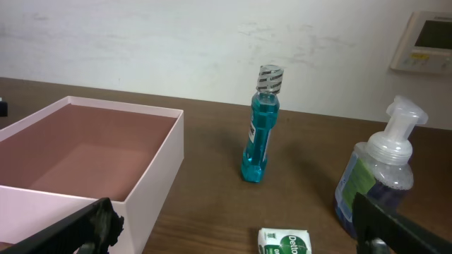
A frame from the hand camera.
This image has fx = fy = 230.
Distance of the soap bar seen at (278, 240) from the gripper fingertips? Report lengths in cm. Roughly is fine. -> 18 cm
In this wrist-cam shot, is the blue bottle seen at (264, 101) on the left or the right side of the fingers? -> Right
How far must you still advance to be level with the blue bottle seen at (264, 101)? Report lengths in cm. Roughly is fine. -> 21 cm
